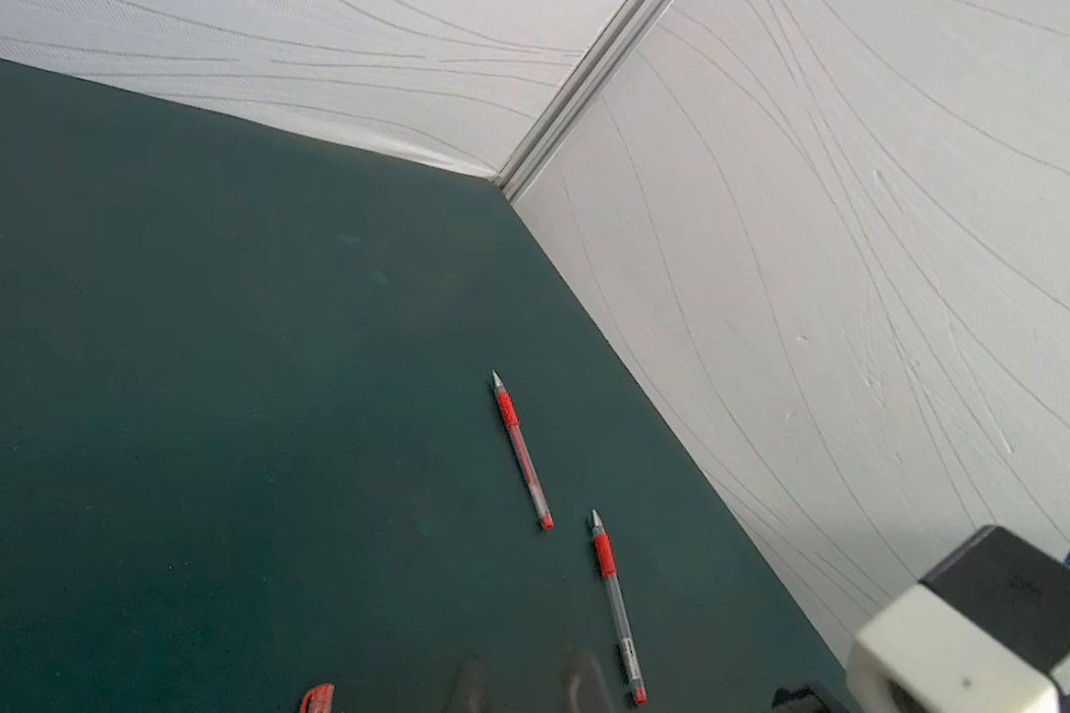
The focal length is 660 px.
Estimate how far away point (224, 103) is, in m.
0.554
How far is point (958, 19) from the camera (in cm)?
58.7
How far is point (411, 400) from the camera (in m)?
0.470
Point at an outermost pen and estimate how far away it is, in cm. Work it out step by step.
Position in the image: (500, 390)
Edge pixels: (494, 372), (548, 528)
Size in the image = sqrt((548 - 494)^2 + (528 - 372)^2) = 165 px
True size: about 13.1 cm
Depth = focal length * true size / size in the image = 660 * 13.1 / 165 = 52.4 cm
